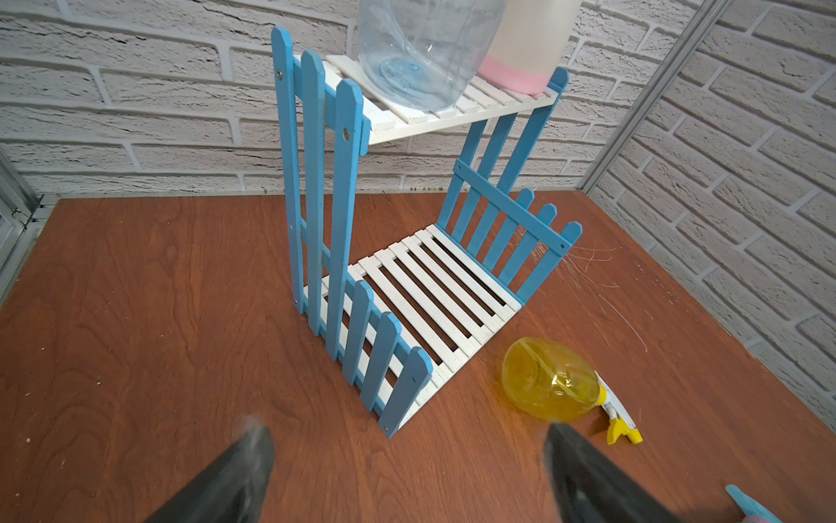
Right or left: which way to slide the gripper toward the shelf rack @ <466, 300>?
right
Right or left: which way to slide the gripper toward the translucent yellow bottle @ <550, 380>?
right
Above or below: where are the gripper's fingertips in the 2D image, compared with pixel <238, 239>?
below
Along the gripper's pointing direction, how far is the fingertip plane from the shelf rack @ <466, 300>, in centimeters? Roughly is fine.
33
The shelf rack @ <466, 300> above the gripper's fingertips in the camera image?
yes
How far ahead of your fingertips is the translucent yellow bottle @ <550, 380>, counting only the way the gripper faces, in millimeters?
181
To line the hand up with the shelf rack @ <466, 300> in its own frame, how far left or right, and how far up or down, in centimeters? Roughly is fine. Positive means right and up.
[9, -16]
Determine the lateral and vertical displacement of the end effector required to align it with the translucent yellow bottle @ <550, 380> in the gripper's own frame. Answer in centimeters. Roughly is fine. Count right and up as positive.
[16, -17]
